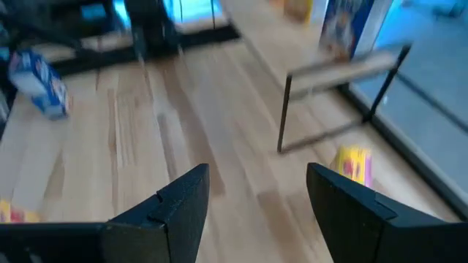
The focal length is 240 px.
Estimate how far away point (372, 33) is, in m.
0.34
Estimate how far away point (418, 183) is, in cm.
40.3
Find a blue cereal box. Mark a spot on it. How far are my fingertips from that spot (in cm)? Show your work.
Where the fingertips would meet: at (261, 172), depth ≈ 10.9 cm
Blue cereal box: at (34, 77), depth ≈ 44.7 cm
Ahead = object depth - fingertip depth = 44.7 - 10.9 = 33.8 cm
Right of the fingertips ≈ -39.9 cm
Down from the fingertips ≈ -12.1 cm
Distance = sqrt(ahead^2 + right^2 + down^2) = sqrt(33.8^2 + (-39.9)^2 + (-12.1)^2) = 53.7 cm
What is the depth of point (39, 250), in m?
0.04
